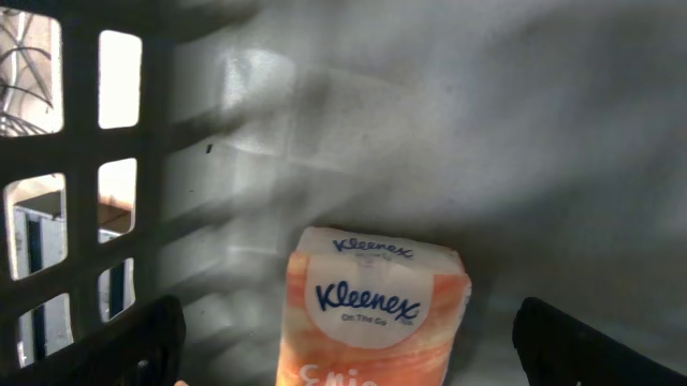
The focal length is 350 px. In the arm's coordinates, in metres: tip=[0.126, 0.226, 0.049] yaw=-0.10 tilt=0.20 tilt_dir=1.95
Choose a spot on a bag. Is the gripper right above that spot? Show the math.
Bag: at (378, 288)
Where the gripper would land: (343, 309)
Offset right in the picture ≈ 0.009 m
Offset up in the picture ≈ 0.007 m
Picture right, in the arm's axes = (cos(yaw), sin(yaw)) = (cos(-0.10), sin(-0.10)) = (0.995, -0.100)
Picture up, in the arm's axes = (-sin(yaw), cos(yaw)) = (0.100, 0.995)
Move = offset right × picture right + offset up × picture up = 0.009 × (0.995, -0.100) + 0.007 × (0.100, 0.995) = (0.010, 0.006) m
Goal = tip + move = (0.126, 0.226) + (0.010, 0.006) = (0.136, 0.232) m
Distance to move = √(0.010² + 0.006²) = 0.012 m
Lined up (within 0.02 m)? 0.012 < 0.02, so yes
